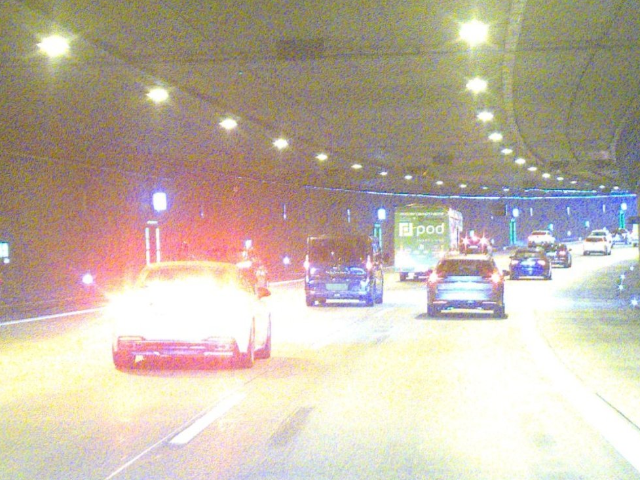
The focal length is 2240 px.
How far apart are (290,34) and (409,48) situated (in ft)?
12.1

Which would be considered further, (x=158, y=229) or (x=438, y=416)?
(x=158, y=229)

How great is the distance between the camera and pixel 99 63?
130 feet

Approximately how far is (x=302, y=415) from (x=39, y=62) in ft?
65.8

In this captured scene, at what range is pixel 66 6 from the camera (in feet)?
104

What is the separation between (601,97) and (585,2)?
21.7 metres

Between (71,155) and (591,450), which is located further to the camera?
(71,155)

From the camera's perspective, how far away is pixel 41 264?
55303 millimetres

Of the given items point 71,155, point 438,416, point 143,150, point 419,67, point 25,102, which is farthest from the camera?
point 143,150

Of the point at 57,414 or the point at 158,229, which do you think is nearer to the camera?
the point at 57,414

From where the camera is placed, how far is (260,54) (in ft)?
130

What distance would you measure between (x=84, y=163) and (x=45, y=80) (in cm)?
1611

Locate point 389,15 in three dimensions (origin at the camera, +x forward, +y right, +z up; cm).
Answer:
(3410, 106, 339)

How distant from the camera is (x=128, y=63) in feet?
130

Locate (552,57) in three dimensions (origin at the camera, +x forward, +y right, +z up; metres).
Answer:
(42.27, 4.38, 3.41)

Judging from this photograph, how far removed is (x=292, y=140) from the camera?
223 ft

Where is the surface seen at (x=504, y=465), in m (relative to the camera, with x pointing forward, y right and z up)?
(15.95, 1.31, -1.60)

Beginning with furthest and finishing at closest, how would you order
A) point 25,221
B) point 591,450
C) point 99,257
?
1. point 99,257
2. point 25,221
3. point 591,450

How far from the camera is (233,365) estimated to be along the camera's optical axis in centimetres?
2982

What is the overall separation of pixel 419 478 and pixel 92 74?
1153 inches

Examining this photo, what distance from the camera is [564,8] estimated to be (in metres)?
33.6

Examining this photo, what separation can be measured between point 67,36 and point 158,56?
483cm

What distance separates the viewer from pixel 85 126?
192 ft
